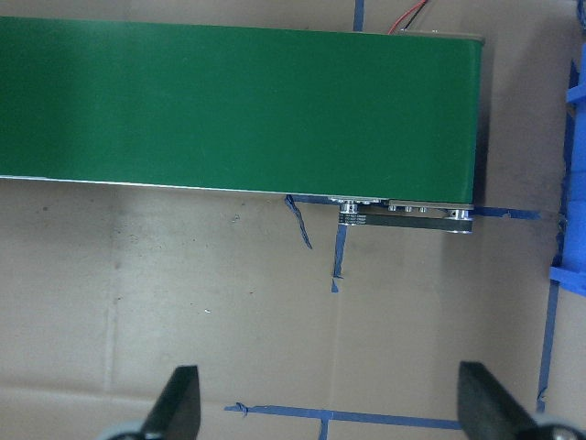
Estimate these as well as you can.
Range to the point at (160, 396)?
Answer:
0.125 m
Tell me if the point at (148, 247) is beyond 0.26 m from the camera. True or false?
Answer:
true
How far away does the point at (569, 269) sit from the point where this was shot?
Answer:
0.445 m
What is the depth value of the point at (288, 306)?
Answer:
0.475 m
